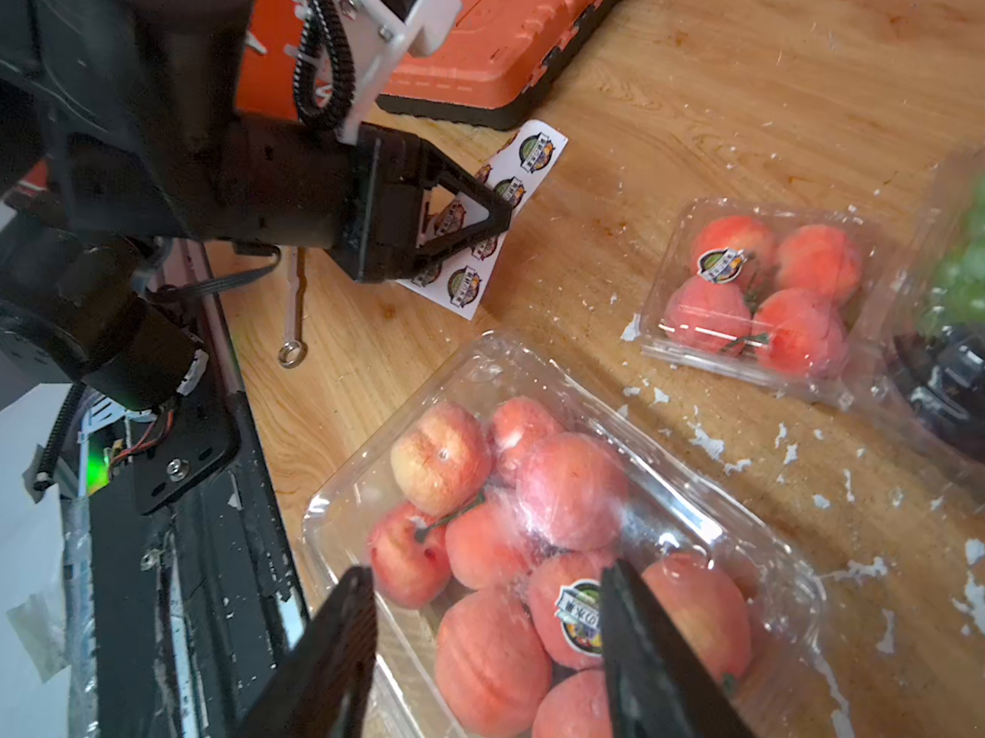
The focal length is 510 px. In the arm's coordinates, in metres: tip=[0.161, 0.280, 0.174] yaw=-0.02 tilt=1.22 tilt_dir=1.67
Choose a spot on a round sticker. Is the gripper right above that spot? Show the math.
Round sticker: pixel (580, 605)
Spot straight below the gripper: (598, 684)
Gap right in the image ≈ 0.000 m
Gap up in the image ≈ 0.019 m
Image right, in the arm's axes = (cos(yaw), sin(yaw)) = (cos(-0.02), sin(-0.02)) = (1.000, -0.020)
Image up, in the arm's axes = (-sin(yaw), cos(yaw)) = (0.020, 1.000)
Move = gap right * image right + gap up * image up = 0.000 * (1.000, -0.020) + 0.019 * (0.020, 1.000) = (0.000, 0.019) m
Goal = tip + move = (0.161, 0.280) + (0.000, 0.019) = (0.161, 0.299) m
Length of the move = sqrt(0.000^2 + 0.019^2) = 0.019 m
Lined up (within 0.02 m)? 0.019 < 0.02, so yes
